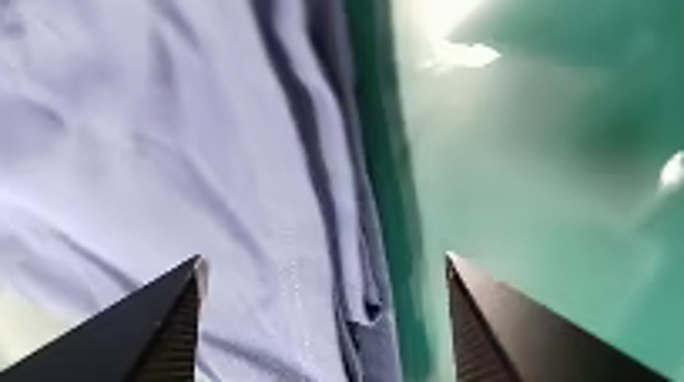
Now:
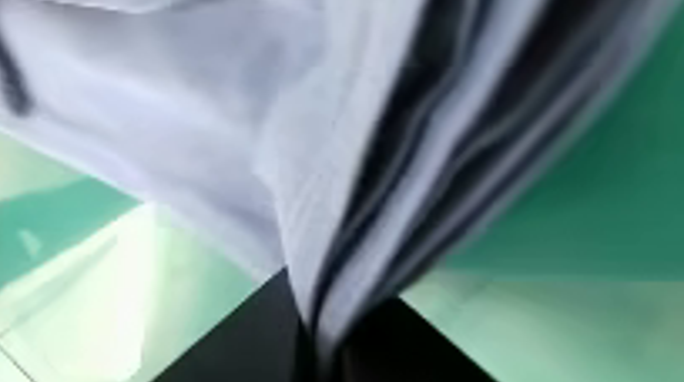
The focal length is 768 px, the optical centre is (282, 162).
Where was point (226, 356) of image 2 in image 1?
on the gripper
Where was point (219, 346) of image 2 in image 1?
on the gripper
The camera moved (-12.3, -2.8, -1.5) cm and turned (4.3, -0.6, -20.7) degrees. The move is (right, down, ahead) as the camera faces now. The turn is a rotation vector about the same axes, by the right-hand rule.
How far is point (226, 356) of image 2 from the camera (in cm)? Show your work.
In image 1: it moves with the camera, so can't triangulate
Depth by eye ≈ 11.6 cm
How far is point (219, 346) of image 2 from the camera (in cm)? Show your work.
In image 1: it moves with the camera, so can't triangulate
Depth by eye ≈ 11.9 cm
